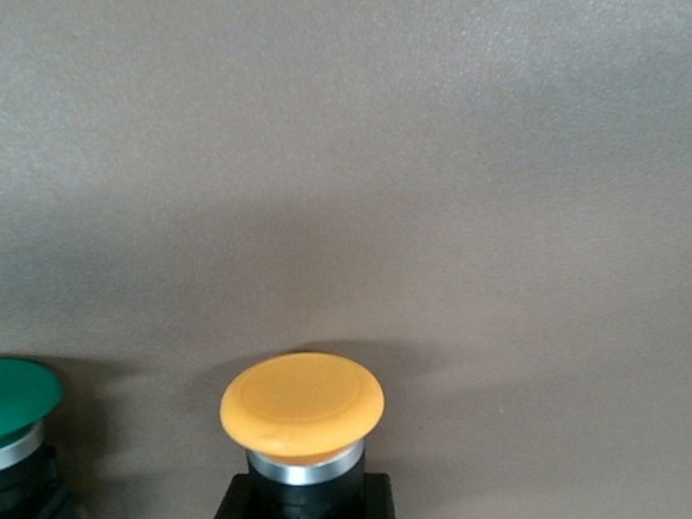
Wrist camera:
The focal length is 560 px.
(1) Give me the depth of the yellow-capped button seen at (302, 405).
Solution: Around 5.0 inches
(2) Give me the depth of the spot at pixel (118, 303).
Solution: Around 5.9 inches
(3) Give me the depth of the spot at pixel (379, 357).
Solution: Around 6.1 inches
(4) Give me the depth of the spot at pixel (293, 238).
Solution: Around 5.8 inches
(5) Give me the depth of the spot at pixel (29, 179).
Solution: Around 5.6 inches
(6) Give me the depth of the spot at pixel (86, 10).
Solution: Around 5.3 inches
